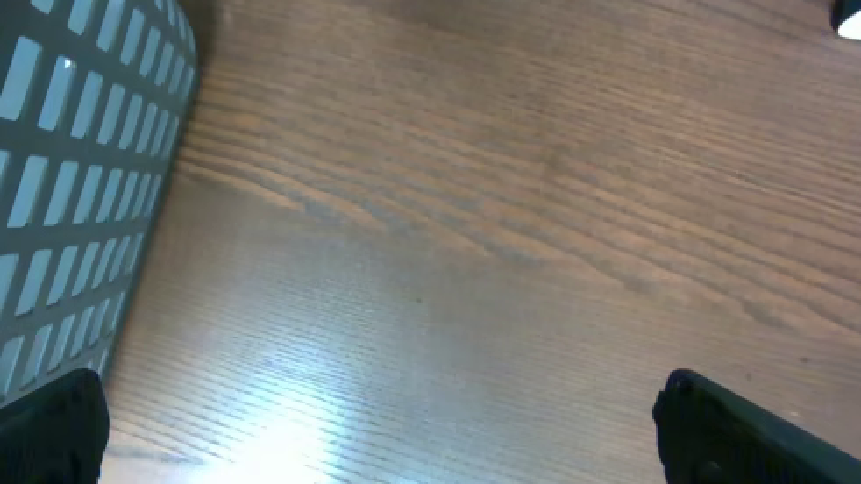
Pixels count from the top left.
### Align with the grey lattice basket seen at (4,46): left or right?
left

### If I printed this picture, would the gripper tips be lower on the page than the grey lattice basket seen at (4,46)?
yes

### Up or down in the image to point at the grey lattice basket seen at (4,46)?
up

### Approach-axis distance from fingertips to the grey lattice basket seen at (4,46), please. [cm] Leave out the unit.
10.3

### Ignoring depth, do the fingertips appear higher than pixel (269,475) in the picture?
yes

